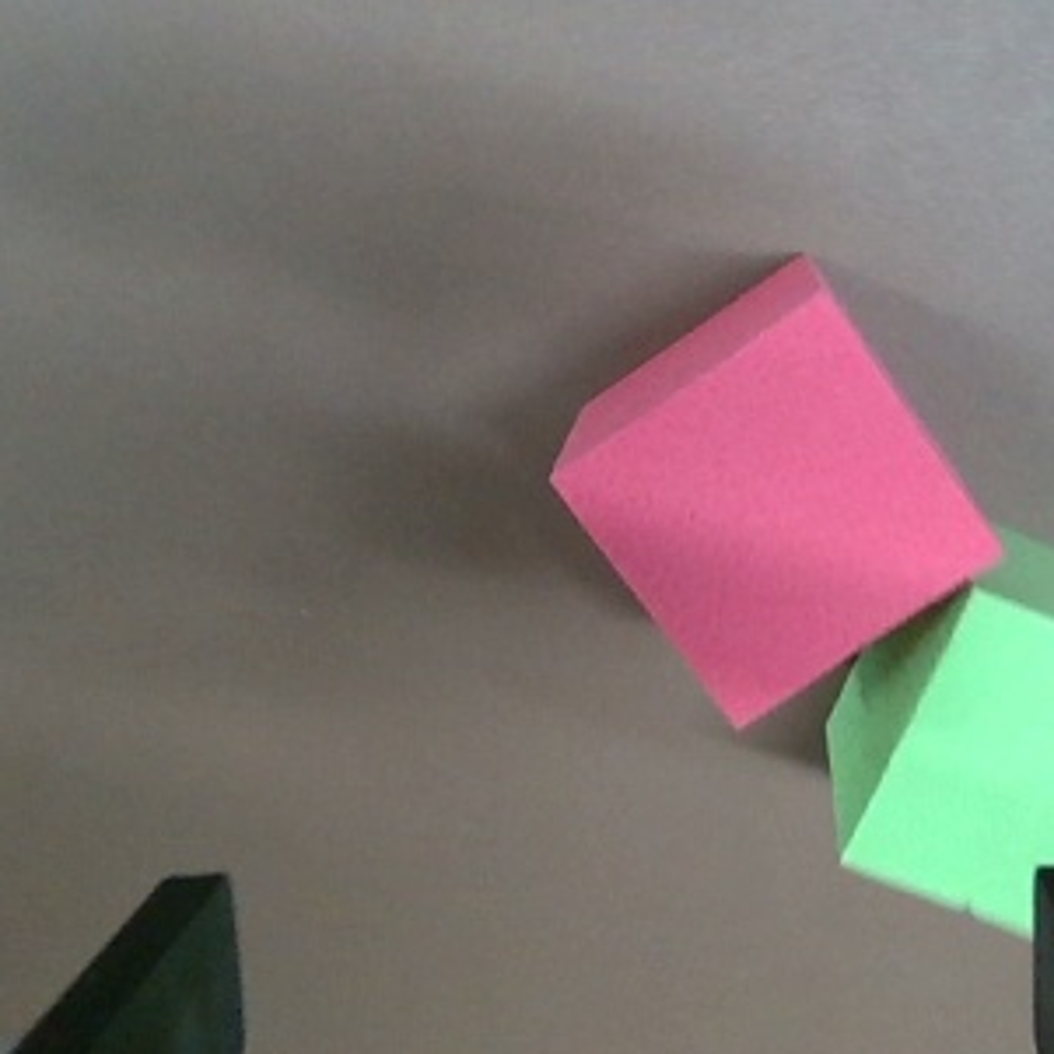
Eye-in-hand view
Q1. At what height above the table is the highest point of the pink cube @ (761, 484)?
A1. 6.4 cm

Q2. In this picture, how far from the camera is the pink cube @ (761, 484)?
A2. 23.1 cm

